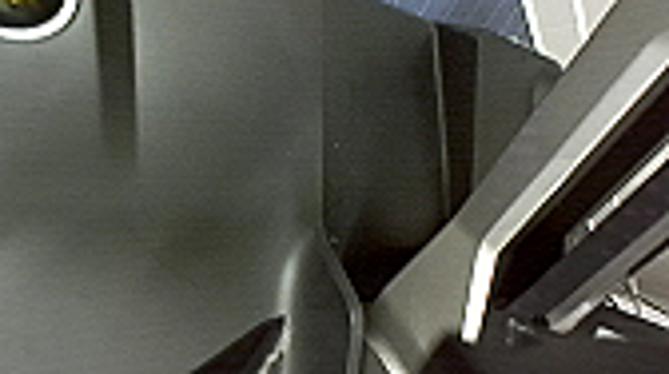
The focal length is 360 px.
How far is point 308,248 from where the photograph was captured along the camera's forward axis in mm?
252

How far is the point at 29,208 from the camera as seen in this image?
0.167m

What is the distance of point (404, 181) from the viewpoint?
35.5cm

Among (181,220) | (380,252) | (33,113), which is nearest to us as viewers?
(33,113)

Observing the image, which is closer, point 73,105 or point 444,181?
point 73,105

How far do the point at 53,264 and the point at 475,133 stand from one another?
0.364m

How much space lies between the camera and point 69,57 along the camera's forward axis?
16.9 cm

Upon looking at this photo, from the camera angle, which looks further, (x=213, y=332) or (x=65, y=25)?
(x=213, y=332)

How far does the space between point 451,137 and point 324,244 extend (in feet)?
0.701

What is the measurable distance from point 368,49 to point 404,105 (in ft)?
0.213

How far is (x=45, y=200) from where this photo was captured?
0.170m

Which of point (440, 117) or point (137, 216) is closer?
point (137, 216)

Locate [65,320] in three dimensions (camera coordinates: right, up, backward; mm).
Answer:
(-133, -62, -179)

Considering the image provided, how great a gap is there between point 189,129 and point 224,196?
0.149 ft

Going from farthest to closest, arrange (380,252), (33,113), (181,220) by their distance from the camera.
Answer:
(380,252) > (181,220) > (33,113)

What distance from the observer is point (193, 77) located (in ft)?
0.678

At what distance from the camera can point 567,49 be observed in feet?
2.952

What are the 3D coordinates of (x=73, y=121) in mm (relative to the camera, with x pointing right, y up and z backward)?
(-125, 37, -173)

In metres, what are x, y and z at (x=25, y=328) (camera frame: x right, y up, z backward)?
(-0.145, -0.063, -0.169)

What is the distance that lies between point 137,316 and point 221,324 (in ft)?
0.164

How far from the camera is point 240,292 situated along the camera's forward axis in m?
0.234

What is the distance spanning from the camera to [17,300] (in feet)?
0.547

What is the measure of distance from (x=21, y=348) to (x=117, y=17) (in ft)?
0.553
